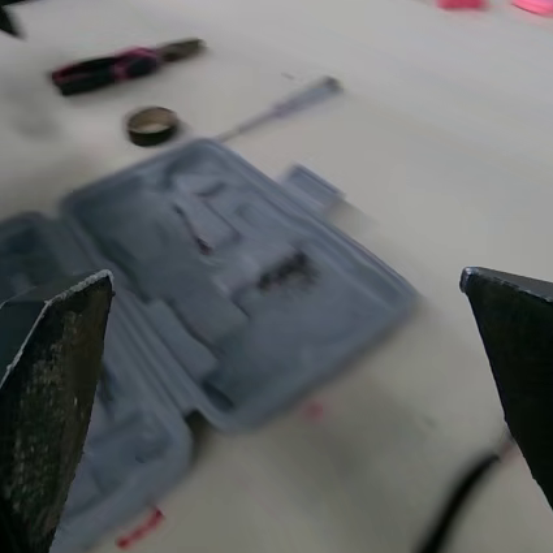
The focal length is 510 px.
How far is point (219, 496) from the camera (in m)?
0.197
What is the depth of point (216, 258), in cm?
28.2
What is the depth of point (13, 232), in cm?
30.2
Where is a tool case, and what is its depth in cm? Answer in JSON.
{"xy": [246, 299], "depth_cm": 25.9}
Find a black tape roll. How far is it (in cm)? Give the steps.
Pixel: (151, 125)
Endpoints: (126, 126), (178, 126)
Span in the image = 178 − 126 = 52 px
Actual span ≈ 4.2 cm
Distance from the camera = focal length × actual span ÷ span in the image = 510 × 4.2 ÷ 52 = 41.2 cm
